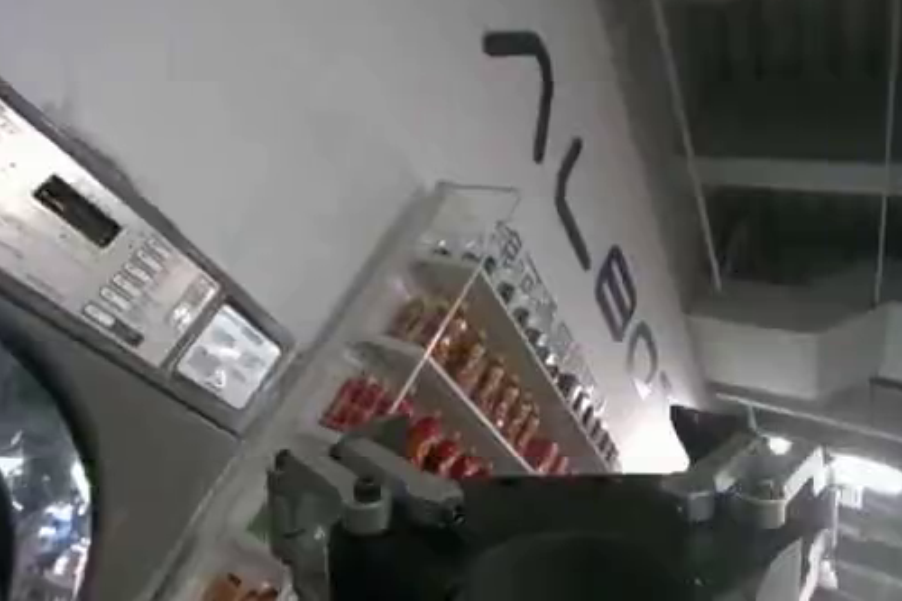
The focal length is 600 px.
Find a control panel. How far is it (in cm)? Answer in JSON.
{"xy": [98, 244], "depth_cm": 55.0}
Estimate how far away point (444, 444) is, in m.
2.077
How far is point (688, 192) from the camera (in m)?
4.442
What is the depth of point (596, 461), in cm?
286.8
